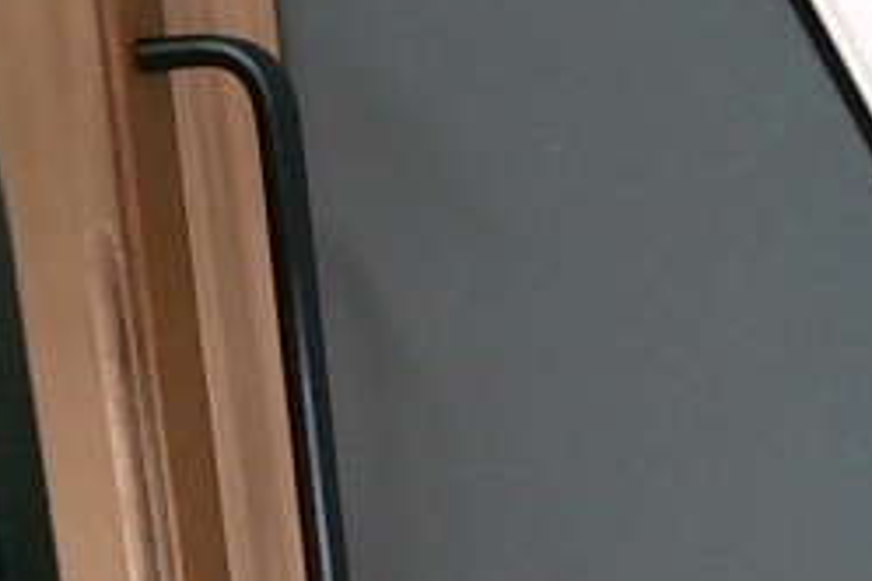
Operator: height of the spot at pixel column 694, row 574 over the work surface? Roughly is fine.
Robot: 0 cm.
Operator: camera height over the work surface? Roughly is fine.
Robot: 40 cm.
